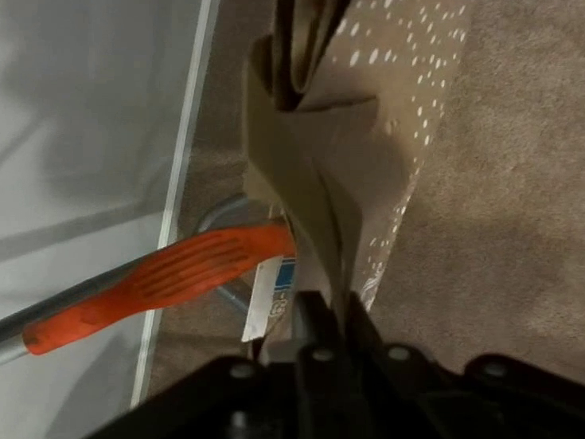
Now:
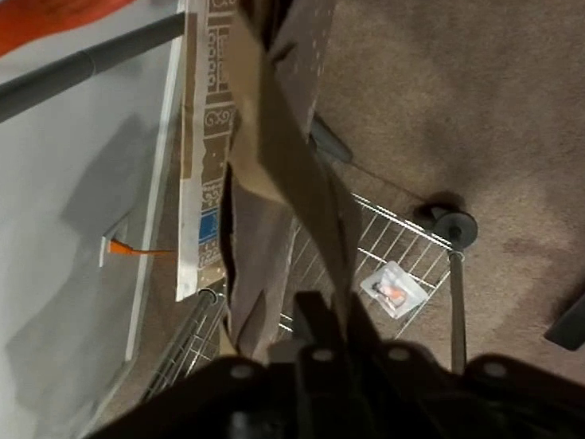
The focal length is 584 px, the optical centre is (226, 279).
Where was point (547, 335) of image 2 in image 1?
out of view
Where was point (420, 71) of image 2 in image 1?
[379, 287]
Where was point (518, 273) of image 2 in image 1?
out of view
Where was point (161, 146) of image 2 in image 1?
[143, 361]
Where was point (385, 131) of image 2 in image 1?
hidden
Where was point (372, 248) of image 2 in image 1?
out of view
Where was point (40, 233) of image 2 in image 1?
out of view
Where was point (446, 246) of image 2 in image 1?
out of view
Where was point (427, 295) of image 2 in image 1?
out of view
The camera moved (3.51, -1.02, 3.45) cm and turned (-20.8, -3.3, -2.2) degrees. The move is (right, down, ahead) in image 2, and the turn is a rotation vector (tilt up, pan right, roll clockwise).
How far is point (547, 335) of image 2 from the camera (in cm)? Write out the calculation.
Same point in image 1: out of view, so can't triangulate
Estimated depth ~ 134.4 cm
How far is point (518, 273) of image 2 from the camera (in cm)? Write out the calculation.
Same point in image 1: out of view, so can't triangulate
Estimated depth ~ 134.2 cm
